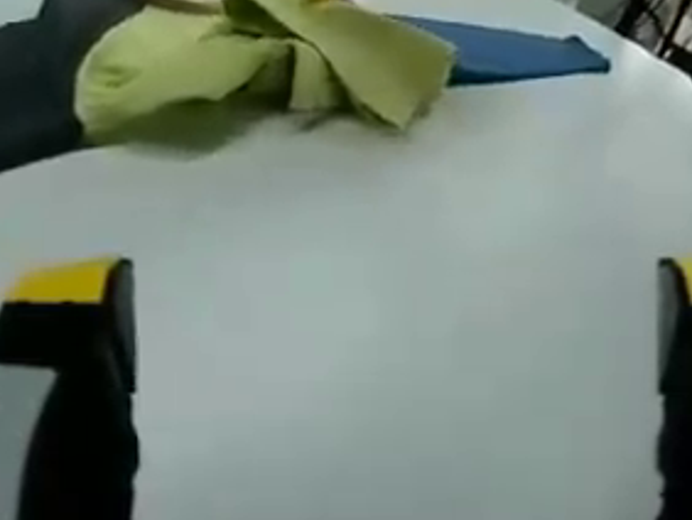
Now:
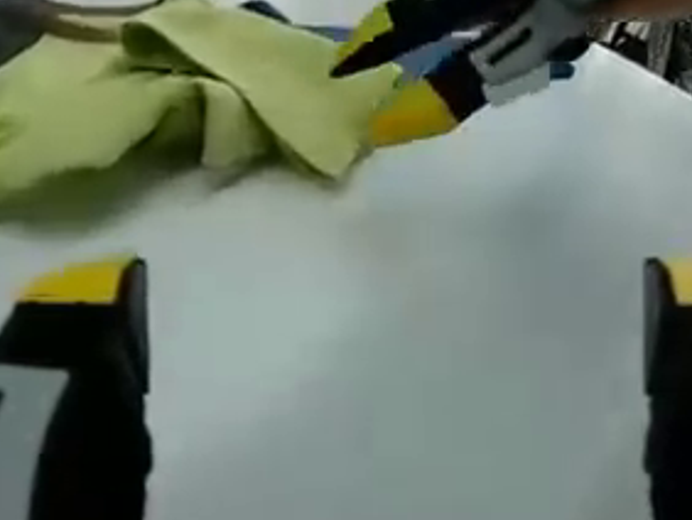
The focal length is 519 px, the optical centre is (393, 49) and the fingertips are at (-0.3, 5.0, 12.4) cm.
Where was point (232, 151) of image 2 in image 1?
[313, 100]
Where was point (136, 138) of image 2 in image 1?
[237, 84]
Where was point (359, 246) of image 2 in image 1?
[417, 181]
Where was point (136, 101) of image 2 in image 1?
[236, 55]
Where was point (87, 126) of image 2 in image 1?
[196, 71]
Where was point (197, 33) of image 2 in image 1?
[286, 7]
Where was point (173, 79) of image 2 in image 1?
[266, 41]
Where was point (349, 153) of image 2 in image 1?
[411, 108]
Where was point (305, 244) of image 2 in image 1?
[372, 185]
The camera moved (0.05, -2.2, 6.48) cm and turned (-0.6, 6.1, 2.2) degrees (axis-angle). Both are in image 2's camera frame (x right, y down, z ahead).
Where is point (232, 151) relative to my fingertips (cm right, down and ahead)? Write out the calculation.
Same point in image 1: (313, 100)
Lens distortion: too large to triangulate
Estimated depth ≈ 26.1 cm
Right of the camera ≈ -8.5 cm
Down from the camera ≈ 5.4 cm
Offset = (right, down, depth) − fingertips = (-8.5, 5.4, 26.1) − (-0.3, 5.0, 12.4) = (-8.2, 0.4, 13.7) cm
Would closing now pinch that exact spot? no
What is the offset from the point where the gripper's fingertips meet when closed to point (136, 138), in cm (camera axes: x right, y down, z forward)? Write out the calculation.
Same point in image 1: (237, 84)
Lens distortion: too large to triangulate
Estimated depth ≈ 22.3 cm
Right of the camera ≈ -12.2 cm
Down from the camera ≈ 4.3 cm
Offset = (right, down, depth) − fingertips = (-12.2, 4.3, 22.3) − (-0.3, 5.0, 12.4) = (-11.9, -0.7, 9.9) cm
Would closing now pinch that exact spot? no
